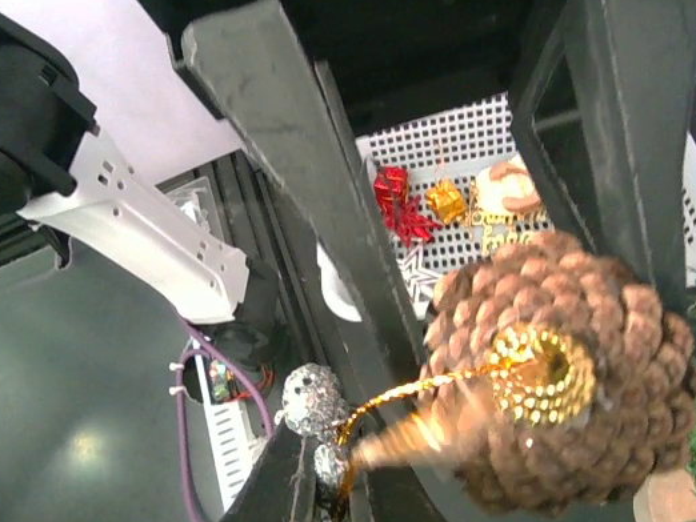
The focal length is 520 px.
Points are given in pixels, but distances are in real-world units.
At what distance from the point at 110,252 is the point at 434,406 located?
0.34 m

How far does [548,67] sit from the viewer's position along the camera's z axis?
0.350 feet

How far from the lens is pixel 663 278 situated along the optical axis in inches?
3.35

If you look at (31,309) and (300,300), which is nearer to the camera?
(300,300)

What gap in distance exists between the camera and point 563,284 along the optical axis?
79 mm

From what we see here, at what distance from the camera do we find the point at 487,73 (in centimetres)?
13.0

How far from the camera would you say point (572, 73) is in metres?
0.10

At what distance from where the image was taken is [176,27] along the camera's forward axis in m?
0.10

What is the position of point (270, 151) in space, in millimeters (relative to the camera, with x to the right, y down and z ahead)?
(-13, -18, 83)

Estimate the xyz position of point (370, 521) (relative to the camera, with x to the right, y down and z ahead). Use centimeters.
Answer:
(0.3, 3.3, 6.8)

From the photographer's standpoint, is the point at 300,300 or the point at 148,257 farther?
the point at 300,300

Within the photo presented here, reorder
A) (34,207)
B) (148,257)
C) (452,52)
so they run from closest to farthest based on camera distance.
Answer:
(452,52), (34,207), (148,257)

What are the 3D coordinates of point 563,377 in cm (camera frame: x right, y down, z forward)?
(2.9, 1.6, 7.2)

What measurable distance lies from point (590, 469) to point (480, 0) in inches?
3.33

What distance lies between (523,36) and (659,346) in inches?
2.93

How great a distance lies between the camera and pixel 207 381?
0.59 metres

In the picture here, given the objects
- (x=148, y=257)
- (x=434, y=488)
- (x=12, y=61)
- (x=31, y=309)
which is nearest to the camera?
(x=12, y=61)

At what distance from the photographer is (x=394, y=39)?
10.6 centimetres

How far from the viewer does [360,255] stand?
87 mm

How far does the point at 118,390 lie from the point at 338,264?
1.990 feet

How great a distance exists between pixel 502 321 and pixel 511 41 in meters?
0.07

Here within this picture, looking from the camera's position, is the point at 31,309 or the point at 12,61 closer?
the point at 12,61

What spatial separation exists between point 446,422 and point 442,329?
0.047ft
